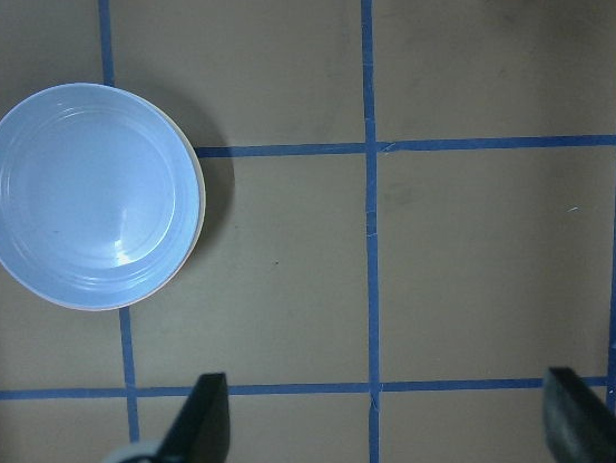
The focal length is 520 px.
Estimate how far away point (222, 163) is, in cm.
49.7
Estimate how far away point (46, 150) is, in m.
0.487
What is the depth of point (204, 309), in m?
0.515
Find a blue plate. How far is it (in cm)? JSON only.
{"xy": [91, 195], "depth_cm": 49.7}
